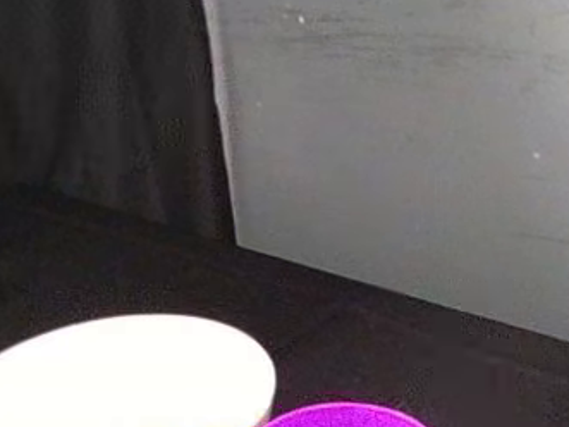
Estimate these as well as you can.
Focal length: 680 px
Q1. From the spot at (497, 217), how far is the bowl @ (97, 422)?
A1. About 552 millimetres

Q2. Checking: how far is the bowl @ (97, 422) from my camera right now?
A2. About 325 millimetres

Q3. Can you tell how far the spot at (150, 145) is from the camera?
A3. About 972 millimetres

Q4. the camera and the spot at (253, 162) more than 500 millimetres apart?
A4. Yes

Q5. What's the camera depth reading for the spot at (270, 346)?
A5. About 448 millimetres

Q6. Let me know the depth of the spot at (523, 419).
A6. About 357 millimetres

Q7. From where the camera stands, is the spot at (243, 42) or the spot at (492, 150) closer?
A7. The spot at (492, 150)

